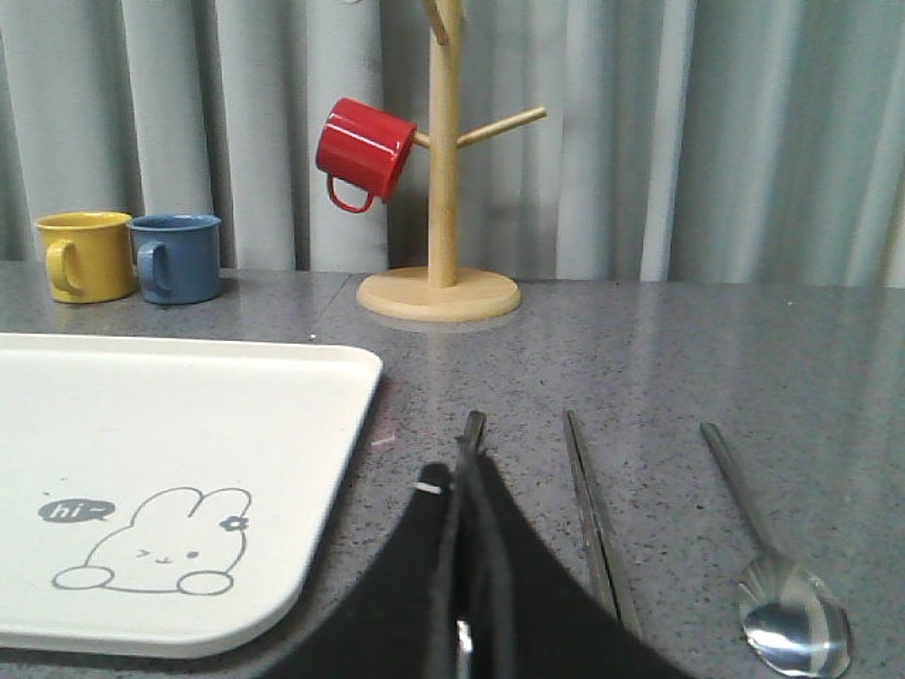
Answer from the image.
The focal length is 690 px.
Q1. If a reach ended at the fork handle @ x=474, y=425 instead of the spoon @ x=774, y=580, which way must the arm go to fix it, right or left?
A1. right

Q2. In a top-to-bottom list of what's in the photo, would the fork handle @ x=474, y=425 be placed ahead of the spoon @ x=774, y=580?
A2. yes

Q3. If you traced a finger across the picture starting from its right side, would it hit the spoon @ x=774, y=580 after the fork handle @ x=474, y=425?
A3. no

